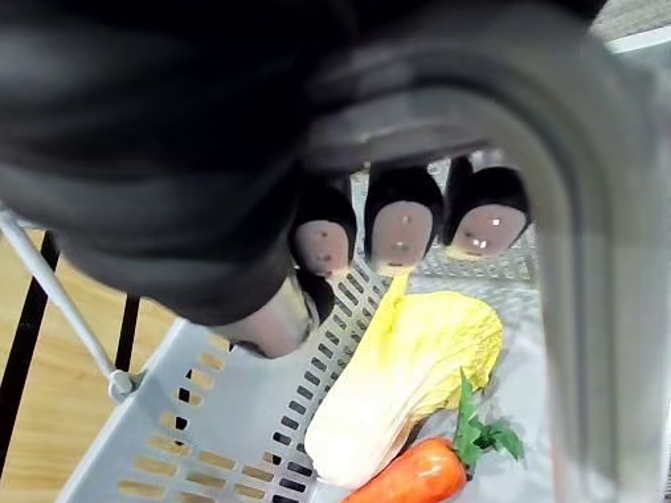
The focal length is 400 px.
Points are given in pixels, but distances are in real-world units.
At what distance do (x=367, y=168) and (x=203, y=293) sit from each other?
0.126ft

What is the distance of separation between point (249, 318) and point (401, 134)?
5.0 centimetres

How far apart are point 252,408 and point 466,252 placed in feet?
0.764

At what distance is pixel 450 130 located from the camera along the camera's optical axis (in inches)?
2.47

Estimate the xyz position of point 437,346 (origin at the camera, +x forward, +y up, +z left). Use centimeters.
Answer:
(29.9, -7.1, -7.6)

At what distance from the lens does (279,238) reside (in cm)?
7.8

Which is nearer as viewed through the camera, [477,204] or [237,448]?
[477,204]

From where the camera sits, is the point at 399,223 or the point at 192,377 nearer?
the point at 399,223

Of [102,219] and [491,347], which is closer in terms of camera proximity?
[102,219]

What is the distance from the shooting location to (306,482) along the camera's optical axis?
313 mm

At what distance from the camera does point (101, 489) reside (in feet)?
0.684

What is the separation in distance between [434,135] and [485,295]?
0.310m

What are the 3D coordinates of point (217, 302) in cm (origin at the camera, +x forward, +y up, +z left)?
(7.8, -1.0, 2.4)

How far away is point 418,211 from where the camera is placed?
90mm

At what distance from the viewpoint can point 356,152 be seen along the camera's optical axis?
68 mm

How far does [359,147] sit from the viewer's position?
0.067 m

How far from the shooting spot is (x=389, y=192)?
0.290ft
